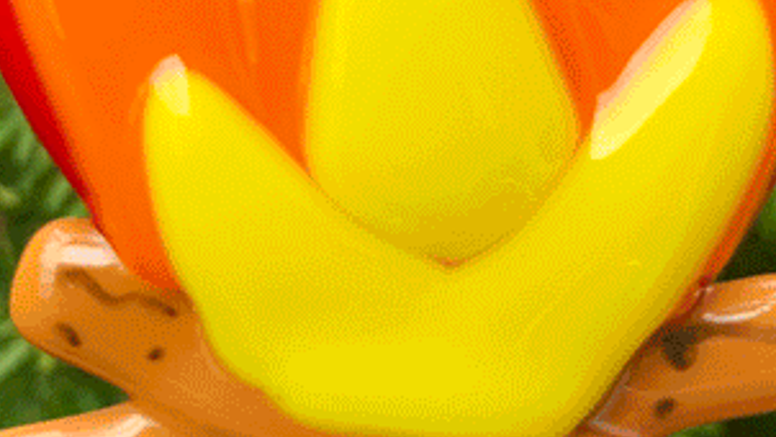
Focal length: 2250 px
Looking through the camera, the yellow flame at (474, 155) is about 0.170 m away.
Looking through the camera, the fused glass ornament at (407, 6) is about 0.168 m away.
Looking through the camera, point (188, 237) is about 0.173 m away.
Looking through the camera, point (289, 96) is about 0.173 m away.
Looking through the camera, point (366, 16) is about 0.169 m away.
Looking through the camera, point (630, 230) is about 0.172 m away.
